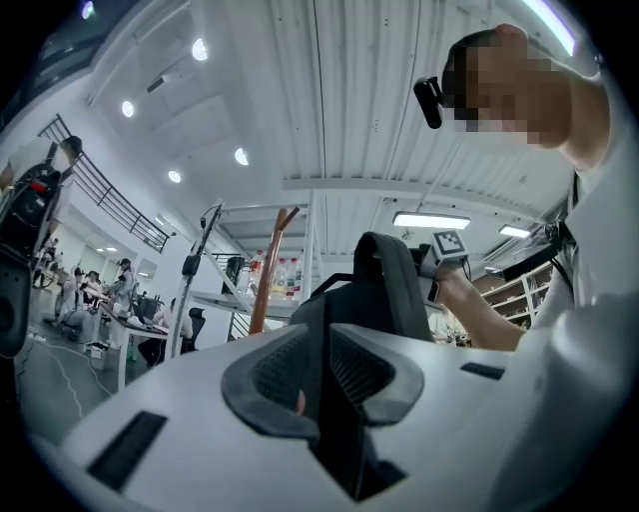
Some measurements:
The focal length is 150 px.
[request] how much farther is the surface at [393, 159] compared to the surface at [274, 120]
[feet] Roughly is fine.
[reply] 1 foot.
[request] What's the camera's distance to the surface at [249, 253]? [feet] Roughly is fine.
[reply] Roughly 4 feet from the viewpoint.
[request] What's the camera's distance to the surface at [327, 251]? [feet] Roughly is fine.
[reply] Its depth is about 11 feet.
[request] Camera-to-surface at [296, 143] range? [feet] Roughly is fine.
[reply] It's 4 feet away.
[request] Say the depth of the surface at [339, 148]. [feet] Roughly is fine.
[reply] Roughly 4 feet.
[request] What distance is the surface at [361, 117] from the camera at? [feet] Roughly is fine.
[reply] Estimated at 3 feet.
